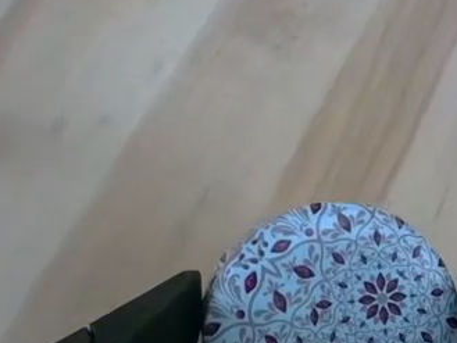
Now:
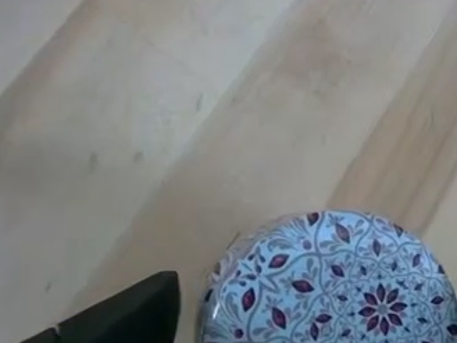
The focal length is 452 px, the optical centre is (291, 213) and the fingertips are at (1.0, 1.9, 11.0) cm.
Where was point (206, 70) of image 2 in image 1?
[163, 32]
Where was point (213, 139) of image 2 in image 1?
[175, 99]
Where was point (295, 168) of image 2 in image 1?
[259, 123]
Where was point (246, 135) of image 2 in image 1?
[208, 93]
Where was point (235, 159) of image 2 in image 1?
[199, 117]
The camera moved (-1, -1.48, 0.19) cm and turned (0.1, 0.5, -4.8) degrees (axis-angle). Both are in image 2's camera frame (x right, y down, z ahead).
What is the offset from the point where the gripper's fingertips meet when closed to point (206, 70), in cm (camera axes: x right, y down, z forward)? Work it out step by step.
Same point in image 1: (163, 32)
Lens distortion: small
Without the rotation = (163, 32) rotated by (-0.1, -0.5, 4.8) degrees = (174, 22)
Shift in y = 22 − 70 = -48 px
Pixels from centre = 22 − 213 = -191 px
Depth = (focal length × move down − pixels from centre × move ahead) / shift = (452 × (-1.48) − (-191) × 0.19) / (-48) = (-668.96 − (-36.29)) / (-48) = -632.67 / (-48) = 13.2 cm
Right of the camera = (x − centre x) × depth / focal length = (206 − 291) × 13.2 / 452 = -2.5 cm
Down from the camera = (y − centre y) × depth / focal length = (70 − 213) × 13.2 / 452 = -4.2 cm
Offset = (right, down, depth) − fingertips = (-2.5, -4.2, 13.2) − (1.0, 1.9, 11.0) = (-3.5, -6.1, 2.2) cm
Between the fingers? no
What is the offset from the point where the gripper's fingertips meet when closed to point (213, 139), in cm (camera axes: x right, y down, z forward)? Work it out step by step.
Same point in image 1: (175, 99)
Lens distortion: small
Without the rotation = (175, 99) rotated by (-0.1, -0.5, 4.8) degrees = (181, 90)
Shift in y = 90 − 139 = -49 px
Pixels from centre = 90 − 213 = -123 px
Depth = (focal length × move down − pixels from centre × move ahead) / shift = (452 × (-1.48) − (-123) × 0.19) / (-49) = (-668.96 − (-23.37)) / (-49) = -645.59 / (-49) = 13.2 cm
Right of the camera = (x − centre x) × depth / focal length = (213 − 291) × 13.2 / 452 = -2.3 cm
Down from the camera = (y − centre y) × depth / focal length = (139 − 213) × 13.2 / 452 = -2.2 cm
Offset = (right, down, depth) − fingertips = (-2.3, -2.2, 13.2) − (1.0, 1.9, 11.0) = (-3.3, -4.1, 2.2) cm
Between the fingers? no
